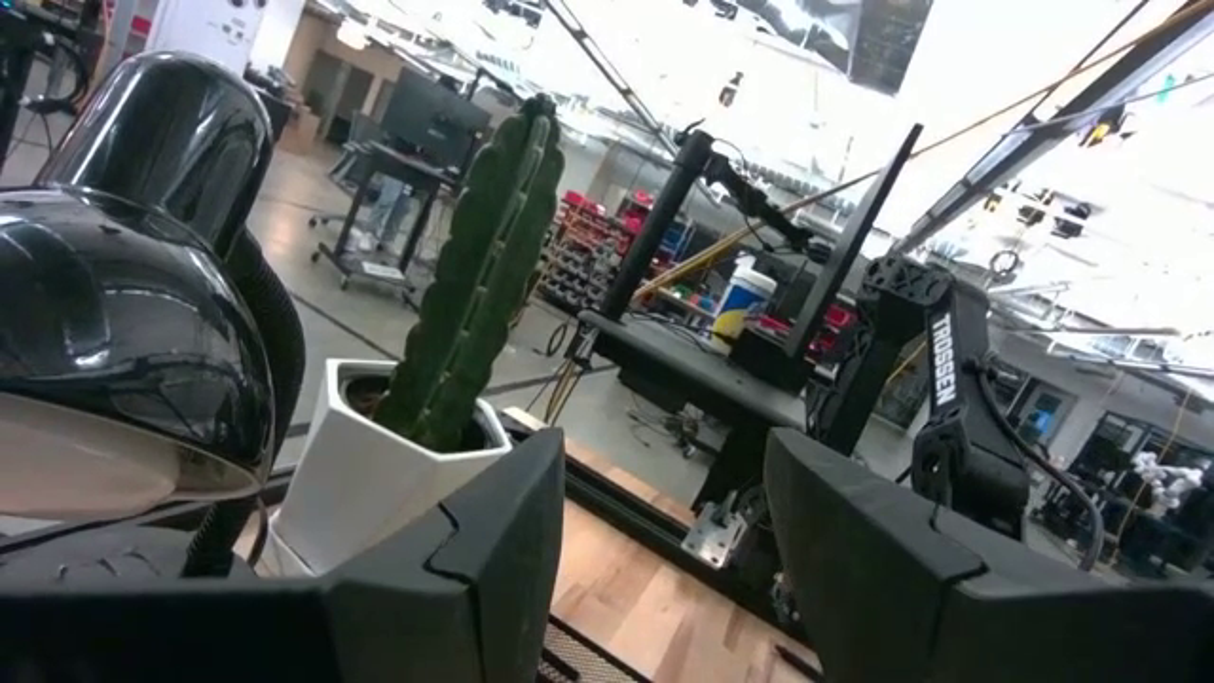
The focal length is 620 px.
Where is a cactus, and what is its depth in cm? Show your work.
Location: (507, 198)
Edges: (440, 254), (523, 286)
Apparent size = √((523 - 440)² + (286 - 254)²) = 89 px
Real size ≈ 5.7 cm
Depth = focal length × real size / apparent size = 620 × 5.7 / 89 = 39.7 cm
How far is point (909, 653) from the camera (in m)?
0.065
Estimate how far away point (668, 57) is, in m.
4.162
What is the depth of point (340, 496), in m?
0.387
